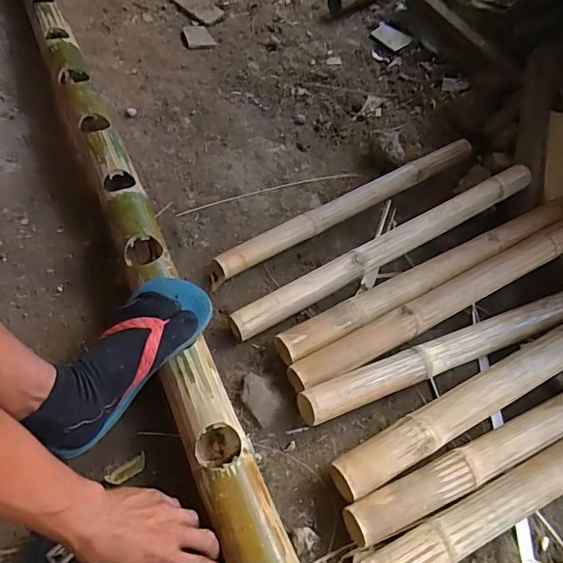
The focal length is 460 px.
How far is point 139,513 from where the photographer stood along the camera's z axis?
44.8 centimetres

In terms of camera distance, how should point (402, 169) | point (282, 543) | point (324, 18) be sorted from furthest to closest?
point (324, 18) > point (402, 169) > point (282, 543)

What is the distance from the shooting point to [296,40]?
137.1 cm

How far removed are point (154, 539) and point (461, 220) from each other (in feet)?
2.352

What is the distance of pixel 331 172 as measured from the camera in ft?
3.296

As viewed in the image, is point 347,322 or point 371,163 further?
point 371,163

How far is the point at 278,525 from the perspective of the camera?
19.30 inches

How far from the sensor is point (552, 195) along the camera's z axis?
0.944 metres

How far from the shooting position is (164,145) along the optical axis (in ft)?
3.169

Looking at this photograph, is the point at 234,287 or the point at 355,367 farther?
the point at 234,287

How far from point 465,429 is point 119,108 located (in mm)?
943

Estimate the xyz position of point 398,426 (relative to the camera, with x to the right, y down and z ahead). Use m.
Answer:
(0.150, 0.186, 0.584)

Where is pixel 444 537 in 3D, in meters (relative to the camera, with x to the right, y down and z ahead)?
(0.185, 0.290, 0.517)

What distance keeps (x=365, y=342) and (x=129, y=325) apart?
0.325 meters

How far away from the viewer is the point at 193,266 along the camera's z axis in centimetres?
75.6

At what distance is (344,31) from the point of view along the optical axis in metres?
1.439

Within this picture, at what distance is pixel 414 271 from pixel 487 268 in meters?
0.121

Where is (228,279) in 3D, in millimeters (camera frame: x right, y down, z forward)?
(-86, -3, 747)

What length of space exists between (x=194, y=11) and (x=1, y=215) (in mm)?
943

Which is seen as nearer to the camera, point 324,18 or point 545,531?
point 545,531

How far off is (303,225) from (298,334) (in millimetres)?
232

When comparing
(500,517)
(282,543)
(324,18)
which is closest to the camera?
(282,543)

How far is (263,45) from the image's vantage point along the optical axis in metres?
1.346
